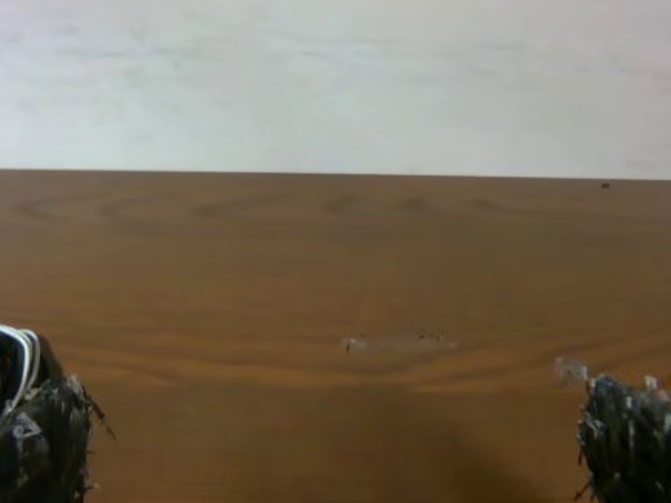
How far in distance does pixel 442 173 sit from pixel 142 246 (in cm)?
35.7

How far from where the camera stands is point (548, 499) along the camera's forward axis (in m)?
0.261

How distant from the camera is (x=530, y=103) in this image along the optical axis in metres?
0.567

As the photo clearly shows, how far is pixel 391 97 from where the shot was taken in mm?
566

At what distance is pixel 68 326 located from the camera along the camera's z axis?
0.364 meters

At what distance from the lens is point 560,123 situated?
57.8 cm

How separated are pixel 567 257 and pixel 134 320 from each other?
0.379 m

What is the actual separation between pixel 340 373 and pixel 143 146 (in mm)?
412

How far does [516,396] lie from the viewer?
321 millimetres

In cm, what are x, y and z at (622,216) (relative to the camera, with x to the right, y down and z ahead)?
(30.8, -3.8, 54.0)

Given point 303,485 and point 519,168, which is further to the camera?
point 519,168

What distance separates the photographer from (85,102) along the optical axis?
572 millimetres

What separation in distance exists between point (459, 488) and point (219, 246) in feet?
0.972

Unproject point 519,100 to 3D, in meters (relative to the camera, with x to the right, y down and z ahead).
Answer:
(0.207, -0.170, 0.565)

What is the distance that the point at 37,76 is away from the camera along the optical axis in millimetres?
557

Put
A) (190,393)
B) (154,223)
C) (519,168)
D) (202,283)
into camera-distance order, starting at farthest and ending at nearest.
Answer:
(519,168)
(154,223)
(202,283)
(190,393)

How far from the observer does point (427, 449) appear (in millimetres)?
284

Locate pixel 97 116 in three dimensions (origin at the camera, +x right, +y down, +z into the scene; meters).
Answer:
(-0.281, -0.160, 0.580)

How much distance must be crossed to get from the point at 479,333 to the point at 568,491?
127 mm

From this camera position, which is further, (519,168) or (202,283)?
(519,168)

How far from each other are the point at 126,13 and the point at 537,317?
50.4 cm

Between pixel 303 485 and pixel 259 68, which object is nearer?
pixel 303 485

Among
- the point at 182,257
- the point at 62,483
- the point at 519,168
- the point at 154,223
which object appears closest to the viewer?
the point at 62,483
